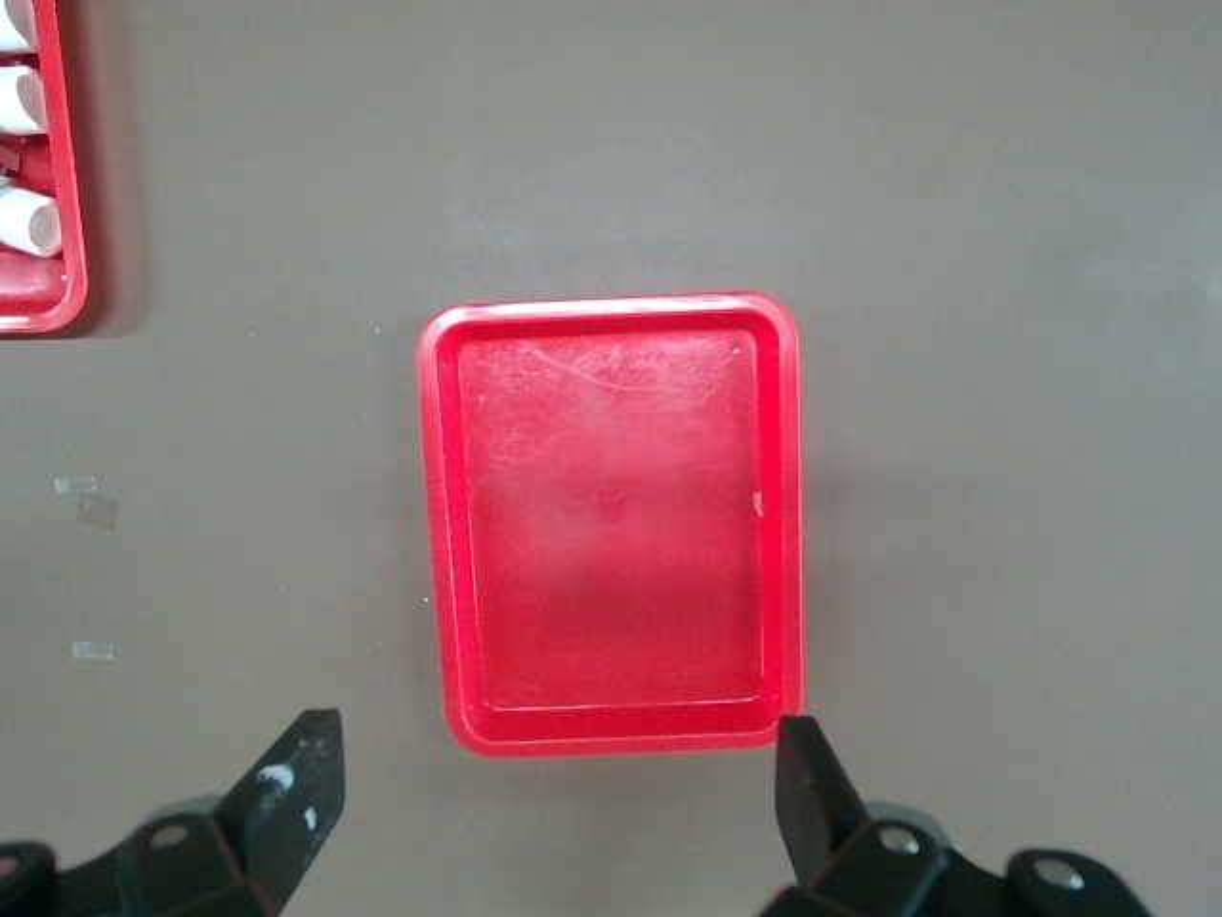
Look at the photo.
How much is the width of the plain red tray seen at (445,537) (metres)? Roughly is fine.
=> Around 0.27m
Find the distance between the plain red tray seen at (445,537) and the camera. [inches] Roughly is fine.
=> Around 21in
